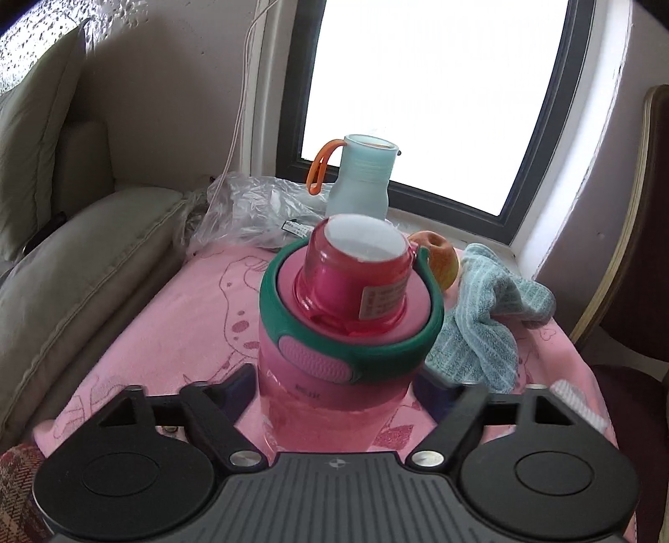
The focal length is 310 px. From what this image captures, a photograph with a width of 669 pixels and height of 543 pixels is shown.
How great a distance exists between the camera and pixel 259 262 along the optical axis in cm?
36.8

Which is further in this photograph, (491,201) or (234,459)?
(491,201)

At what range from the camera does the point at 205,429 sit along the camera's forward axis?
6.9cm

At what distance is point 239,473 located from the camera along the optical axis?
0.055 meters

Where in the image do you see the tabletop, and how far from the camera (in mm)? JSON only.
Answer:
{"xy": [167, 334], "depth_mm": 267}

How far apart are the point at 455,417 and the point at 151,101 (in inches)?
23.96

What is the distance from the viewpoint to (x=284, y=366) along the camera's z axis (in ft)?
0.304

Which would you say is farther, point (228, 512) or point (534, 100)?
point (534, 100)

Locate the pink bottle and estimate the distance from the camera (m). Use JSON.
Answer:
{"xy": [347, 334], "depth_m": 0.085}

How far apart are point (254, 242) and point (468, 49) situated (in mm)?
473

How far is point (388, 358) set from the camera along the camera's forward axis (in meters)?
0.084

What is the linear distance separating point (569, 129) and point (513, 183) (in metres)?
0.160

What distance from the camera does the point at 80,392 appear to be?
198 mm

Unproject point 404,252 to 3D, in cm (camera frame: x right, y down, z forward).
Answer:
(1.8, -1.1, 8.3)

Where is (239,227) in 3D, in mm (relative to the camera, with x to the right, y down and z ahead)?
(-119, -76, 355)

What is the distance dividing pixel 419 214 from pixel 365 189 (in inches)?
11.64

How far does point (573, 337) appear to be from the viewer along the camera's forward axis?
361 mm

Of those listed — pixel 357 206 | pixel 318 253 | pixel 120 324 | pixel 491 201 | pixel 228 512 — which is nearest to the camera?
pixel 228 512

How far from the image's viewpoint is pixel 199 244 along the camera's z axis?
36.2cm
